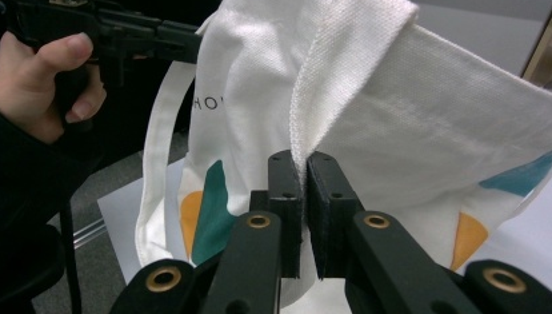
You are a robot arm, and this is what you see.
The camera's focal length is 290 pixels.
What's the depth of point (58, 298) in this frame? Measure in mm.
1017 millimetres

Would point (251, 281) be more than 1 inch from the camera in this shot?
yes

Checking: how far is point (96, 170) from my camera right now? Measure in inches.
54.0 inches

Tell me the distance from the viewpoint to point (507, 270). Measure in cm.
5.3 centimetres

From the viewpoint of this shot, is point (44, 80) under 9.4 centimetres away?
no

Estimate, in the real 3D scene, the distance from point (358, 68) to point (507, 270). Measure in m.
0.064 metres

